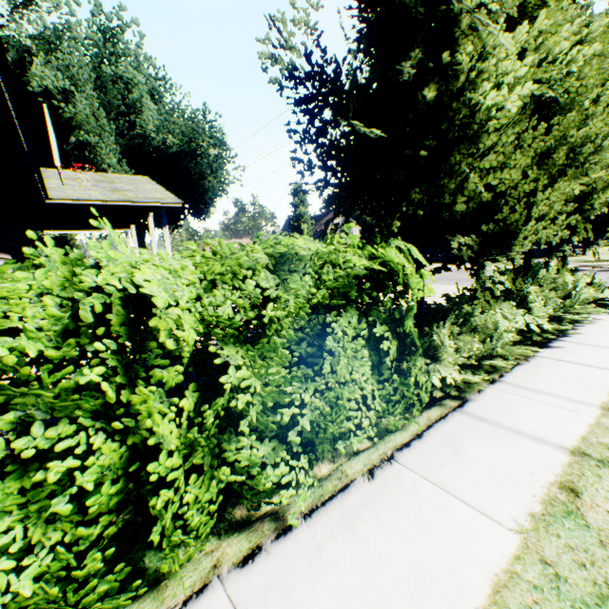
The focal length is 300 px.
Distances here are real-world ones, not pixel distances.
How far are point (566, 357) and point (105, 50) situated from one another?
32.8 meters

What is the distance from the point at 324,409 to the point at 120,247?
73.5 inches

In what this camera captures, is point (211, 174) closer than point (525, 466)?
No

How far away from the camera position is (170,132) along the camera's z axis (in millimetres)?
23562

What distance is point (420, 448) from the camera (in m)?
3.18

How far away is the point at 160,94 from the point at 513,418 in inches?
1466

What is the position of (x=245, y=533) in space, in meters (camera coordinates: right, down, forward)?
(-0.46, 1.76, 2.34)

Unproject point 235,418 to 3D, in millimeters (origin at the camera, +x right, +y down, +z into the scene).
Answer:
(-532, 877, 2348)

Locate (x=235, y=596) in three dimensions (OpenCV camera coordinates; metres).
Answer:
(-0.44, 1.84, 1.92)

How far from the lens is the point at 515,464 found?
2855 mm

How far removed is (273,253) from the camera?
2.41 m

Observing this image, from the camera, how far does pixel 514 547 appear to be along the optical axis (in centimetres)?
210

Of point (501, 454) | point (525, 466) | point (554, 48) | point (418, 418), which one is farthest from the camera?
point (554, 48)

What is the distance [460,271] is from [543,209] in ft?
67.3

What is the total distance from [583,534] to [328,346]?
7.24 ft

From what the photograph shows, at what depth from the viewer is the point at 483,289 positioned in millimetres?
5988

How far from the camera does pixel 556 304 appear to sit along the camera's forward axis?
638 centimetres

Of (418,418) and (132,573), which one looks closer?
(132,573)

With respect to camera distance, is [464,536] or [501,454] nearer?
[464,536]

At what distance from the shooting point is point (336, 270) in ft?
8.54

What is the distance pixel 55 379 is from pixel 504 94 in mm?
4263

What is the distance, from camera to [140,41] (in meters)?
22.2

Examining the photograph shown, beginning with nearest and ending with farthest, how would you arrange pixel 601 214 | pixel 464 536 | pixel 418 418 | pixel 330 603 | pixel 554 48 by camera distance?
pixel 330 603, pixel 464 536, pixel 418 418, pixel 554 48, pixel 601 214
